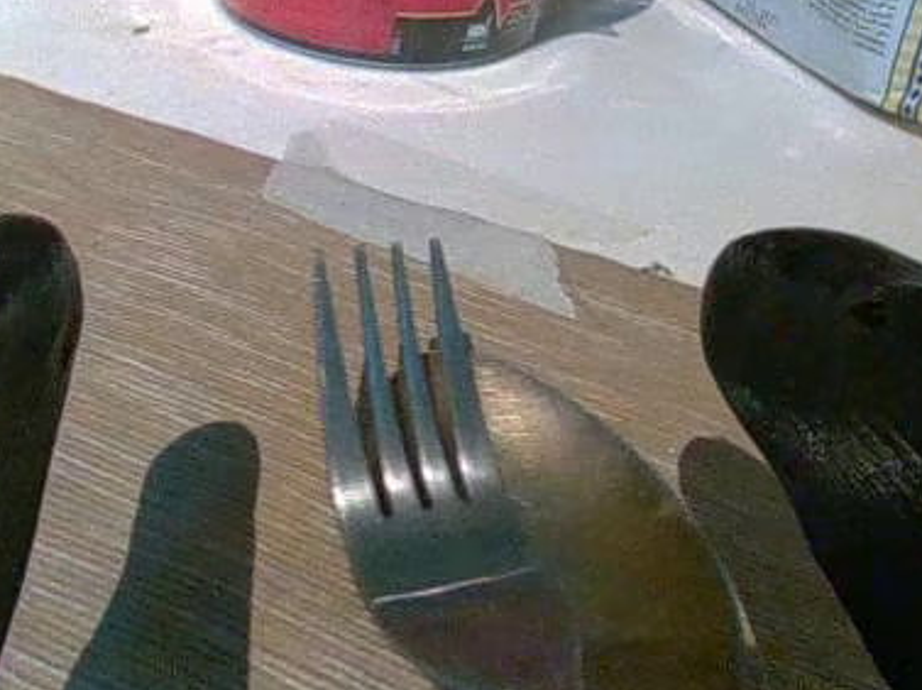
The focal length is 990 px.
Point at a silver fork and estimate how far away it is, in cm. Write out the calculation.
Position in the image: (453, 581)
Endpoints: (357, 585), (522, 521)
Apparent size = √((522 − 357)² + (585 − 521)²) = 177 px
Actual size ≈ 2.3 cm
Depth = focal length × actual size ÷ apparent size = 990 × 2.3 ÷ 177 = 12.9 cm
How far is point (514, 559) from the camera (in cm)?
12.3
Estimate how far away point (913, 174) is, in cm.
23.9
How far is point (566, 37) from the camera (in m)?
0.29
